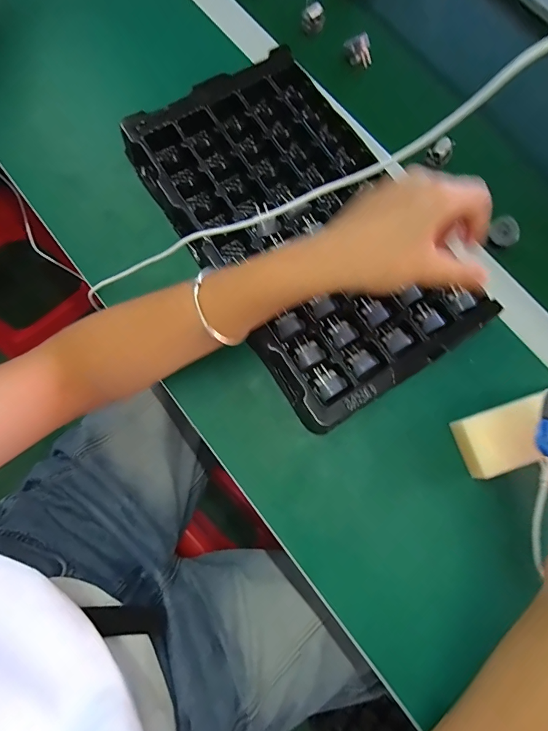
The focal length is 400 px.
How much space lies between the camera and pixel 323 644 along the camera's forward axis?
0.448 m

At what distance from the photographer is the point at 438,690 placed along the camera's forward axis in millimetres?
307

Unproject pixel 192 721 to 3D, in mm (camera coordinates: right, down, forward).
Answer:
(-83, 361, 406)

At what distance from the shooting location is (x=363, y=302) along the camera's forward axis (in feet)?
1.205

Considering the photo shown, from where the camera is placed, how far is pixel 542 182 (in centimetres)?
64.8

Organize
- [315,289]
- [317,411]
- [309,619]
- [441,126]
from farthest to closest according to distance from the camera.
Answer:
[309,619]
[317,411]
[315,289]
[441,126]

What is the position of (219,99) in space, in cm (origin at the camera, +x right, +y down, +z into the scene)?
(-5.7, -27.6, 41.5)

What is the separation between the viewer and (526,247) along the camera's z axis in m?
0.689

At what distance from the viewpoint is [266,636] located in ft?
1.498

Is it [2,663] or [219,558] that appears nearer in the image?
[2,663]

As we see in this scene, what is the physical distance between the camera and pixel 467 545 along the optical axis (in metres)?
0.342

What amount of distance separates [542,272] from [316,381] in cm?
56.6

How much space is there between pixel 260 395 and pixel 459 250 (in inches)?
8.15

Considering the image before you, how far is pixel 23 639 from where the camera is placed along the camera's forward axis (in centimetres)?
24.3

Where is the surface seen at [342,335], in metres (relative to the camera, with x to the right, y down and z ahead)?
(0.062, -0.027, 0.362)

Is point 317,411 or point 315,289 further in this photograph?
point 317,411

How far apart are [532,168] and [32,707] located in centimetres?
86.5

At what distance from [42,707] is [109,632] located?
5.51 inches

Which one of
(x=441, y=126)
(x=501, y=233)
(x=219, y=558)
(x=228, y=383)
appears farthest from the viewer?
(x=219, y=558)

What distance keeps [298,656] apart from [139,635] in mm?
180

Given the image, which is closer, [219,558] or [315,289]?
[315,289]

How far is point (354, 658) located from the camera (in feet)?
1.462

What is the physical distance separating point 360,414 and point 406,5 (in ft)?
4.255
